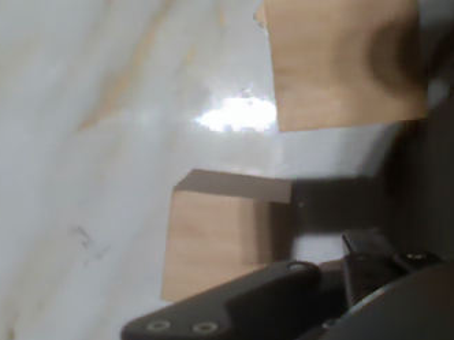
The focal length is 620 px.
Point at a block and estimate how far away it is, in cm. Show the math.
Location: (342, 22)
Edge pixels: (273, 60), (417, 46)
Apparent size = √((417 − 273)² + (60 − 46)²) = 145 px
Actual size ≈ 4.8 cm
Depth = focal length × actual size ÷ apparent size = 620 × 4.8 ÷ 145 = 20.5 cm
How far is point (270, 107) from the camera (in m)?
0.305
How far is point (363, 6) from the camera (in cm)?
20.6
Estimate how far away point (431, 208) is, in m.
0.300
